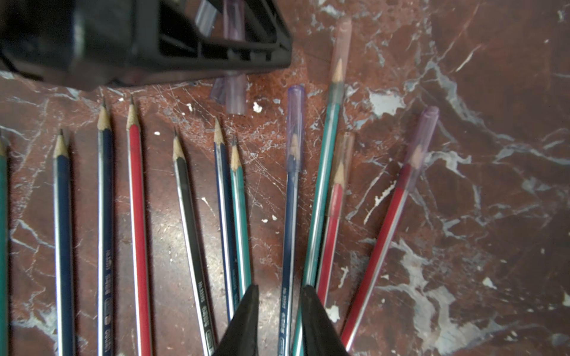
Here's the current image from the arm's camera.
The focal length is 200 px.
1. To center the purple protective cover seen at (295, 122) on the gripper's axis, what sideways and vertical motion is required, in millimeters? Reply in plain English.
To center the purple protective cover seen at (295, 122) on the tool axis, the gripper moves 9 mm to the right and 62 mm up.
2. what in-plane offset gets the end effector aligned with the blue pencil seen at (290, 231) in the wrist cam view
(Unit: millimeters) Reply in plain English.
Just 6 mm to the right and 7 mm up.
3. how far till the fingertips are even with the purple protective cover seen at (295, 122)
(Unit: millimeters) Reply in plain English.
Still 58 mm.
